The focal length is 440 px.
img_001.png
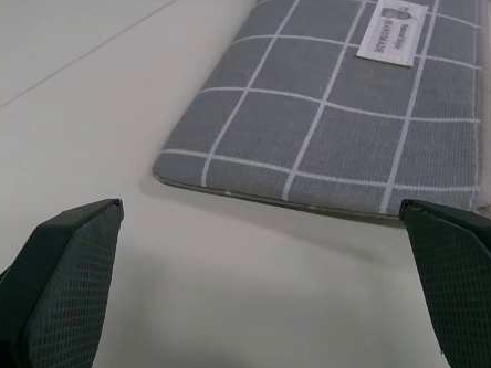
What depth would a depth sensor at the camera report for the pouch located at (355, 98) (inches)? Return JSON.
{"value_in": 7.4}
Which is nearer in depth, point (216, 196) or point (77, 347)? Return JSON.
{"value": "point (77, 347)"}
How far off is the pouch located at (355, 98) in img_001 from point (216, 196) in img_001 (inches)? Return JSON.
{"value_in": 2.8}
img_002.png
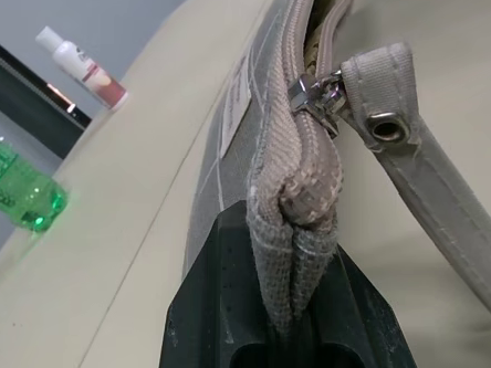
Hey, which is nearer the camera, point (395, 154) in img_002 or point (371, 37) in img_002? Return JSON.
{"value": "point (395, 154) in img_002"}
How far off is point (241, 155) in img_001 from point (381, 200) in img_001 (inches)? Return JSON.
{"value_in": 2.2}
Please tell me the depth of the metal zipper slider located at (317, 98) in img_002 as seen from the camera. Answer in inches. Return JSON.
{"value_in": 3.0}
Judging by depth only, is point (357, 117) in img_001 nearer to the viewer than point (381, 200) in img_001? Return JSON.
{"value": false}
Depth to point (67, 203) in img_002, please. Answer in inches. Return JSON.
{"value_in": 18.4}
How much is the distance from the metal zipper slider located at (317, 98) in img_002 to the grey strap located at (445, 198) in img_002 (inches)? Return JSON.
{"value_in": 1.1}
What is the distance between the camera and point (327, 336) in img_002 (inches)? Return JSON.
{"value_in": 2.4}
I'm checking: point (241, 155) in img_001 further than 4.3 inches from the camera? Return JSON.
{"value": true}
